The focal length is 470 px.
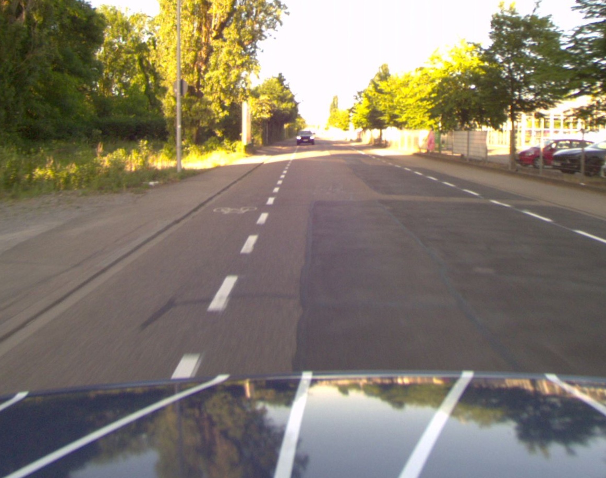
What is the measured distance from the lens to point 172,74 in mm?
27446

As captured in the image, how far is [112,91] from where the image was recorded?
2737 inches

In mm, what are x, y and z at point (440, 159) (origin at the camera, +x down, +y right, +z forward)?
(-4745, 8197, 27844)

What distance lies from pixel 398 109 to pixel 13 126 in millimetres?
29722

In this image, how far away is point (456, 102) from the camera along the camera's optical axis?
2444 cm

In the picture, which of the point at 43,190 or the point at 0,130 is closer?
the point at 43,190

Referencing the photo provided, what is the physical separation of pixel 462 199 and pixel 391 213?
3259mm

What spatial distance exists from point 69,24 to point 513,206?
47.0m

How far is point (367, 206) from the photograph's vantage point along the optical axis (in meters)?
10.4

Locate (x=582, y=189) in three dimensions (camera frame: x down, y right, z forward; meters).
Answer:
(-1.44, 8.06, 13.62)

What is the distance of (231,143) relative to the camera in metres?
30.5

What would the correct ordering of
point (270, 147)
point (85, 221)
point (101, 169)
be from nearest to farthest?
point (85, 221), point (101, 169), point (270, 147)

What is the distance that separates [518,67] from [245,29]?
55.1 ft

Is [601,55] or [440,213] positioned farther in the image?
[601,55]

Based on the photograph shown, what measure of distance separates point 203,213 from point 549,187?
11.2 meters

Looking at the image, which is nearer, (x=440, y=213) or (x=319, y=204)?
(x=440, y=213)

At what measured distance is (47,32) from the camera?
31.5 m

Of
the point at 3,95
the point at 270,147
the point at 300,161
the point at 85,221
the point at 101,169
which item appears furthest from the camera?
the point at 270,147

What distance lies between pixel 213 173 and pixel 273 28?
1555 cm

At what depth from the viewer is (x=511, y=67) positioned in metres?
17.0

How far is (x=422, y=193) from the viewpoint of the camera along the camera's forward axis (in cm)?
1272

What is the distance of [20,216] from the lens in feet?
31.4

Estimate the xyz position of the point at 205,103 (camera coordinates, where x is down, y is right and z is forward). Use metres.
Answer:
(-8.48, -6.13, 28.82)
